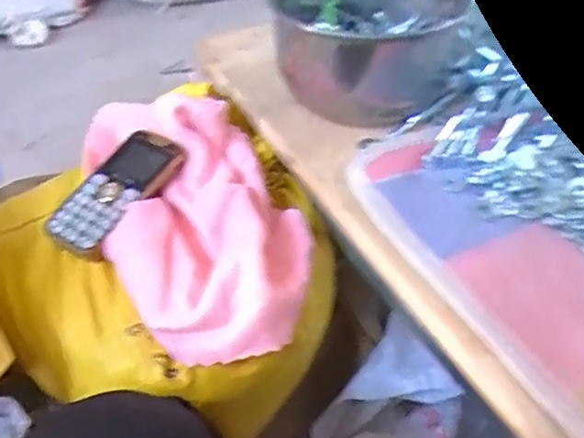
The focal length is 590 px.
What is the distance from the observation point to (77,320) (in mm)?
471

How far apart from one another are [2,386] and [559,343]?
16.39 inches

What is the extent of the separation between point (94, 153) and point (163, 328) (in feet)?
0.77

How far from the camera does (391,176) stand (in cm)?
44.3

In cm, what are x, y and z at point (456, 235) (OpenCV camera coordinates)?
(11.1, 1.1, 39.8)

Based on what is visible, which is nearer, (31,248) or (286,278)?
(286,278)

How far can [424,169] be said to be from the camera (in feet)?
1.48

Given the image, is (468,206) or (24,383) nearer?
(468,206)

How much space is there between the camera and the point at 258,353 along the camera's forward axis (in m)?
0.43

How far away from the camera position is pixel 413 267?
0.38 meters

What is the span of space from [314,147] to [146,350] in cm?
20.7

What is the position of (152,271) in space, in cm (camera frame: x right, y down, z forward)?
(-10.8, 4.1, 45.8)

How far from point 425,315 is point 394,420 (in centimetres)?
28.2

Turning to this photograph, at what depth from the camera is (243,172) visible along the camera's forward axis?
0.53 m

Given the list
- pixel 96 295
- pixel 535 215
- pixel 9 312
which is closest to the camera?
pixel 535 215

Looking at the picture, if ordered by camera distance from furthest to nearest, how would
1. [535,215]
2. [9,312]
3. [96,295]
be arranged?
[9,312] → [96,295] → [535,215]

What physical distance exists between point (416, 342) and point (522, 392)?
195 mm

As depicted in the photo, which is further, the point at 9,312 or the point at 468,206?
the point at 9,312

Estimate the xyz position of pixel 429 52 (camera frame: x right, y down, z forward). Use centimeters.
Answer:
(11.0, -13.3, 46.8)

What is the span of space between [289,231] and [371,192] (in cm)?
8.8

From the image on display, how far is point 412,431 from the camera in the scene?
0.57 m

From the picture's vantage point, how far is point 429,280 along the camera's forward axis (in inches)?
14.73

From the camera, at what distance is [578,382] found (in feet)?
1.05
